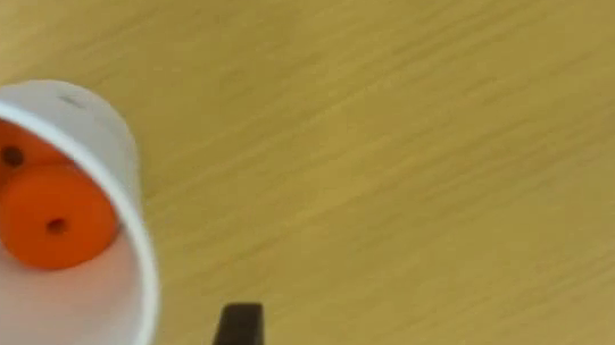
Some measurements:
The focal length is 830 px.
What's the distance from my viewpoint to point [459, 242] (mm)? 307 mm.
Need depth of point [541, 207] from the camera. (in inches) 12.0 in.
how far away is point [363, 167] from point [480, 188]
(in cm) 4.4 cm.
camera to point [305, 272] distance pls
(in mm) 306 mm.
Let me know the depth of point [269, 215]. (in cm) 29.9 cm.
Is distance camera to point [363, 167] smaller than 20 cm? No.
